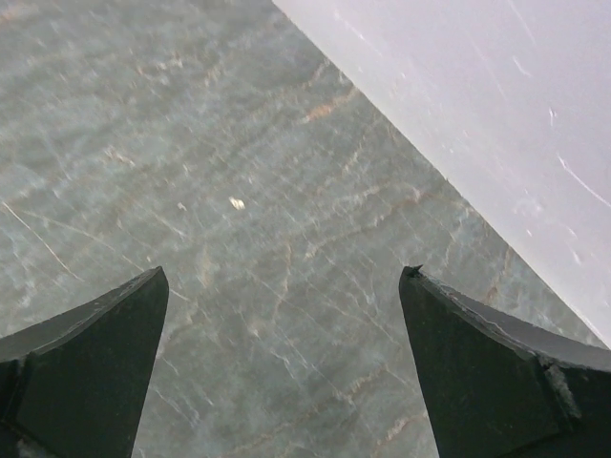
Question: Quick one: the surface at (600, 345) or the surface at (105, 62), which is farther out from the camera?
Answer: The surface at (105, 62)

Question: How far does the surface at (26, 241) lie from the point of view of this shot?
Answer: 0.222 m

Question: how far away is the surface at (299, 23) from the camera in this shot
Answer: 0.396 m

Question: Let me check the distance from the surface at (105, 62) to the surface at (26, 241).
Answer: 0.167 m

